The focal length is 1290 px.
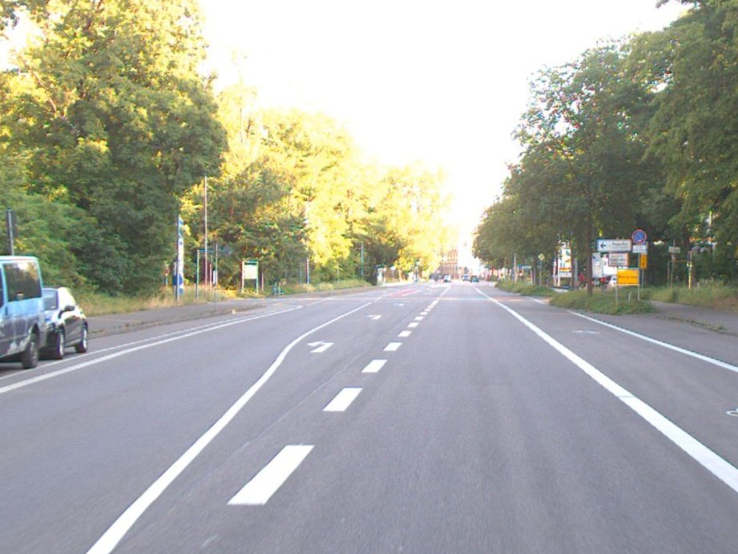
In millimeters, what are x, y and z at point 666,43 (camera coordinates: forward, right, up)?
(51370, 11965, 8965)

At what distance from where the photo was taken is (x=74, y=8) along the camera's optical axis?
6581 cm

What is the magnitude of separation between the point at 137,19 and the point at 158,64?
2.32 meters

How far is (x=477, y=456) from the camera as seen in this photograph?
10.8 meters

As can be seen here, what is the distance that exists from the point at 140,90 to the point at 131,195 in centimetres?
580

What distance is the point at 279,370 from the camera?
20.5m

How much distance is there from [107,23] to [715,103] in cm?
3076

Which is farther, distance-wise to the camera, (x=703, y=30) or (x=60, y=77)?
(x=60, y=77)

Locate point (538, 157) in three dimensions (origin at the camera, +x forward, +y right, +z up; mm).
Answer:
(61674, 8123, 5474)

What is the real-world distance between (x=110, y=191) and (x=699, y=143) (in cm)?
2779

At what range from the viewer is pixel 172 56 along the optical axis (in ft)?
210

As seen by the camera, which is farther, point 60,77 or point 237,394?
point 60,77

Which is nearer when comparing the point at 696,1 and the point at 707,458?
the point at 707,458

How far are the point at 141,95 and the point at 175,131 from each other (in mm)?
2255

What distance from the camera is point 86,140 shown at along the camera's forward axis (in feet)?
202

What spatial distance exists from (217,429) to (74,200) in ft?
170

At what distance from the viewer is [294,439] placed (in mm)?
11813

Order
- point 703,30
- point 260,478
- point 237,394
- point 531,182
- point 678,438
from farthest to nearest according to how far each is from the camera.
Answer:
point 531,182 → point 703,30 → point 237,394 → point 678,438 → point 260,478

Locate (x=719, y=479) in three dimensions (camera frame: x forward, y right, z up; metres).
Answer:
(9.66, 2.66, -1.47)

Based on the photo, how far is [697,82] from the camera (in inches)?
2013

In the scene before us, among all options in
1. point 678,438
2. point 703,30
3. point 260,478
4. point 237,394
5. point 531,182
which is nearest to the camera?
point 260,478

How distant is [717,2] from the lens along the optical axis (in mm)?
48389

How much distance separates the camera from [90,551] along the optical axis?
7263 millimetres
